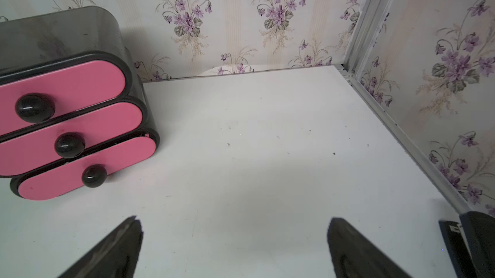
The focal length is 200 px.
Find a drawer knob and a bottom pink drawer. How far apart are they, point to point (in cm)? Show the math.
Drawer knob: at (33, 105), depth ≈ 20.0 cm
Bottom pink drawer: at (55, 182), depth ≈ 27.9 cm
Difference across the image ≈ 11.0 cm
Depth difference = 27.9 - 20.0 = 7.9 cm
Total distance = √(difference across the image² + depth difference²) = √(11.0² + 7.9²) = 13.5 cm
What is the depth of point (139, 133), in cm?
30.6
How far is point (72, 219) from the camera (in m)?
0.278
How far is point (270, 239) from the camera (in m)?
0.251
